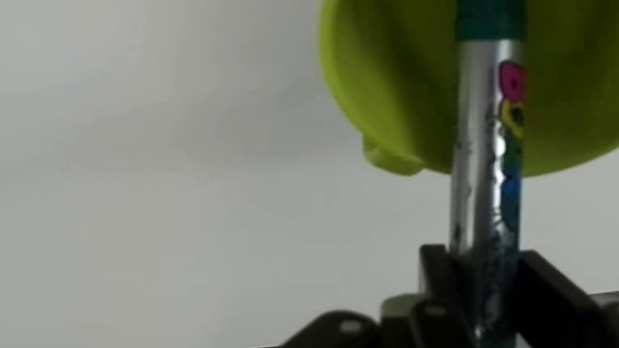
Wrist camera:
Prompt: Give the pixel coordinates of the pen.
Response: (485, 140)

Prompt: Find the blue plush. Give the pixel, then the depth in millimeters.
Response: This image doesn't seem to have a blue plush in it.

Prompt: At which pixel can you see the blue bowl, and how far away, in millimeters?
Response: The camera can't see the blue bowl from here.

